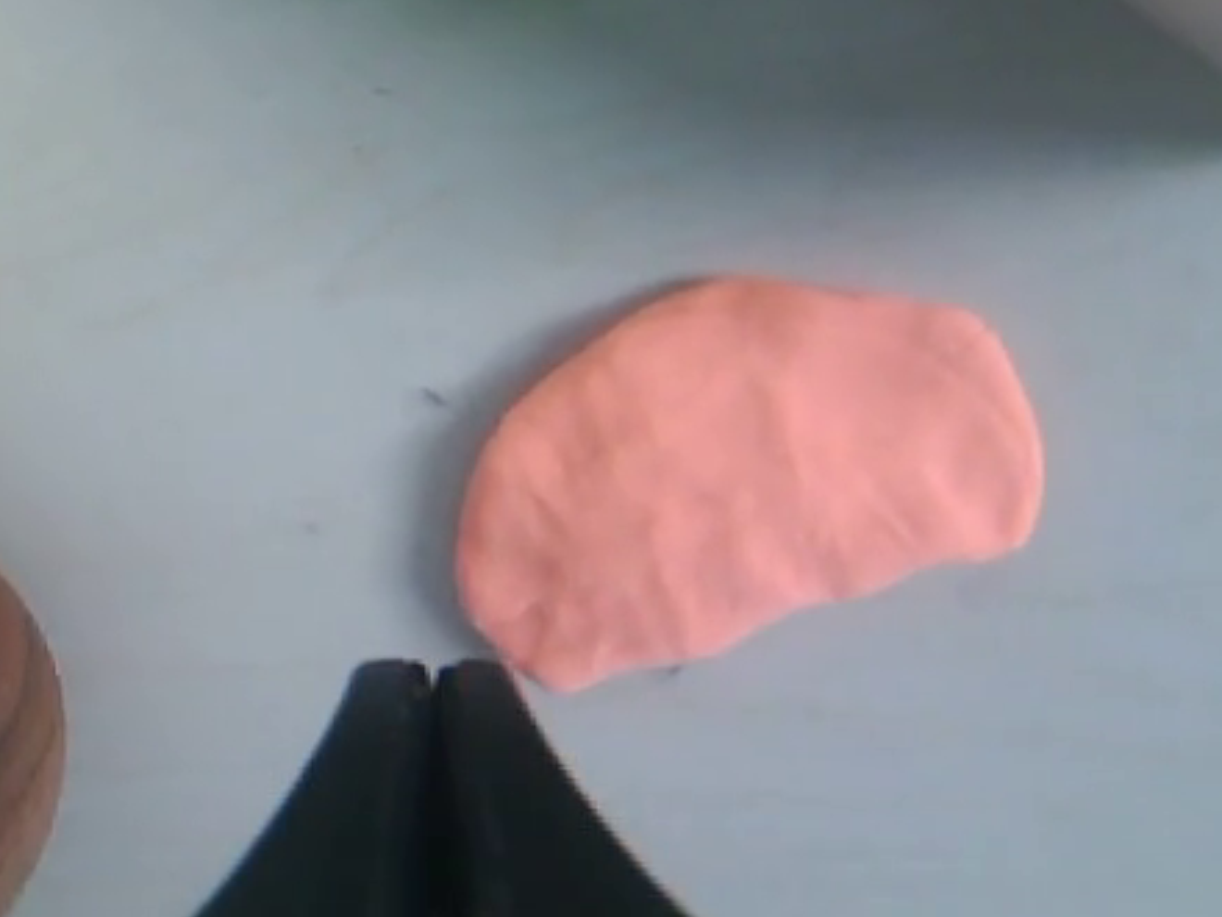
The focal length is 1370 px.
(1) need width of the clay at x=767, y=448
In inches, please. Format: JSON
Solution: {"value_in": 1.8}
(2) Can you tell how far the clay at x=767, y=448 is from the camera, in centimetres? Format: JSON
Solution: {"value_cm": 17.4}
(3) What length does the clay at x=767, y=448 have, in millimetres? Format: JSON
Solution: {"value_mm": 76}
